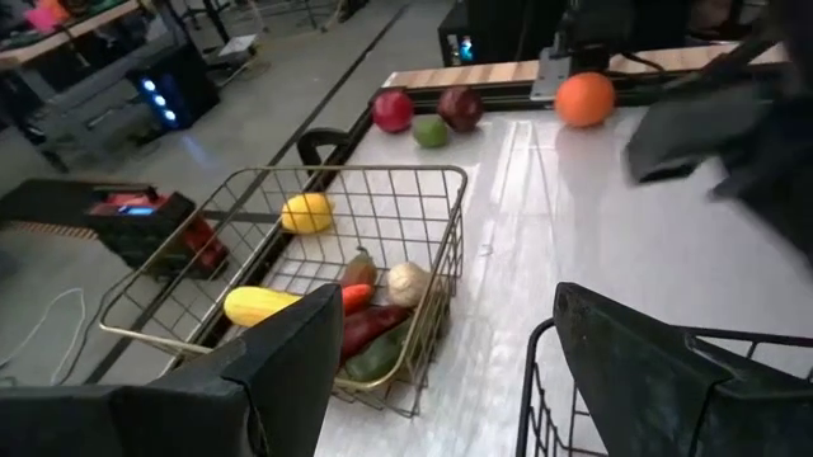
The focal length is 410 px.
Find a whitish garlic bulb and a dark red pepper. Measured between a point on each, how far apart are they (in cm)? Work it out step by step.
Whitish garlic bulb: pixel (407, 282), depth ~ 40.6 cm
Dark red pepper: pixel (369, 326), depth ~ 36.4 cm
Difference in the image plane ~ 4.8 cm
Depth difference = 40.6 - 36.4 = 4.2 cm
Straight-line distance = sqrt(difference in the image plane**2 + depth difference**2) = sqrt(4.8**2 + 4.2**2) = 6.4 cm
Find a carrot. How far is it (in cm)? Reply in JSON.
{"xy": [358, 296], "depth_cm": 39.2}
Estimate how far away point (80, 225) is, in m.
2.53
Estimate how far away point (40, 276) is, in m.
2.23
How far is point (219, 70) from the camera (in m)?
3.99
